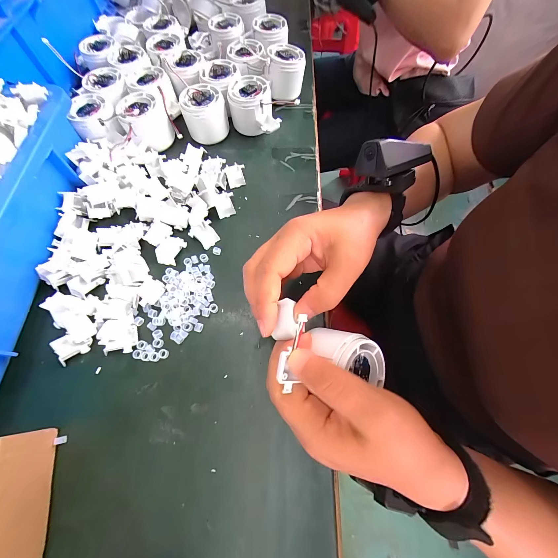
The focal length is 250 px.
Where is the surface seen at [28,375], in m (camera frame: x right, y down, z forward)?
(-0.240, 0.092, 0.241)

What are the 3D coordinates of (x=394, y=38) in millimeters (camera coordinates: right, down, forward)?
(217, -453, 474)

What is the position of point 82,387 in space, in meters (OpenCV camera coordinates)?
(-0.187, 0.103, 0.240)

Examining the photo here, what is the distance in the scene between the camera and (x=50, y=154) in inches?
10.66

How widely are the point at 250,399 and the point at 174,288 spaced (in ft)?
0.452

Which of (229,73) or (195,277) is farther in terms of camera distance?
(229,73)

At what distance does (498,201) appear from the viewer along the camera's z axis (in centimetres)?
22.8

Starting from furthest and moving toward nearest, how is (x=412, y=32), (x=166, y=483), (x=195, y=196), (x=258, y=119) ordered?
(x=412, y=32) → (x=258, y=119) → (x=195, y=196) → (x=166, y=483)

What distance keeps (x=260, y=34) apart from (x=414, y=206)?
34.9 cm

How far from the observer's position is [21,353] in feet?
0.809

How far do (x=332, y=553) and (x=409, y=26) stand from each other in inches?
26.62

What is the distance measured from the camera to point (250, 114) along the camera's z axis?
334 millimetres

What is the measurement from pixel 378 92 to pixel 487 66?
1163 millimetres

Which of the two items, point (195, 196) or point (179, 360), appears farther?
point (195, 196)

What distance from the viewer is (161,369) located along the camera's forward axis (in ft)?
0.799

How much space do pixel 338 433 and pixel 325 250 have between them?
0.123 m

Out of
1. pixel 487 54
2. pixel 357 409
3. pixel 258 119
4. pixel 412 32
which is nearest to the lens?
pixel 357 409

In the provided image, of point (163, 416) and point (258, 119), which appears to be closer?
point (163, 416)

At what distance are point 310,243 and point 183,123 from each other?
11.76 inches

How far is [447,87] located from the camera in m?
0.554

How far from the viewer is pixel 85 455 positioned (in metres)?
0.218

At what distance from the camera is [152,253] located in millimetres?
288

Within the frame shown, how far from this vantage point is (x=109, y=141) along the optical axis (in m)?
0.331
